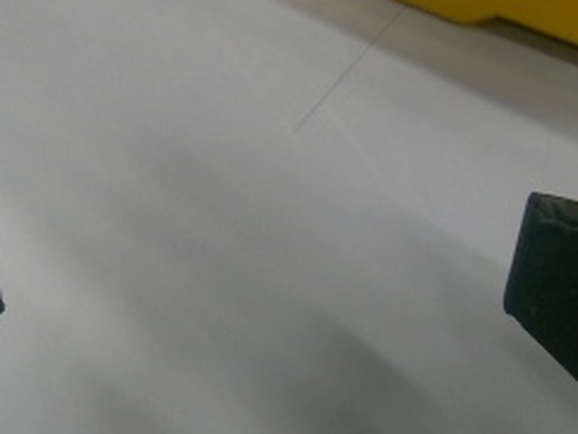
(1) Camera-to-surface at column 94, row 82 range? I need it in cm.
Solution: 16.0 centimeters.
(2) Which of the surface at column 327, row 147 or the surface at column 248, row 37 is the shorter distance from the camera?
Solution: The surface at column 327, row 147.
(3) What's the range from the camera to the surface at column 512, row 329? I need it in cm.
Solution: 13.0 centimeters.
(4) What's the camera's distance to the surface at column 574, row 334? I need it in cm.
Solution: 8.6 centimeters.
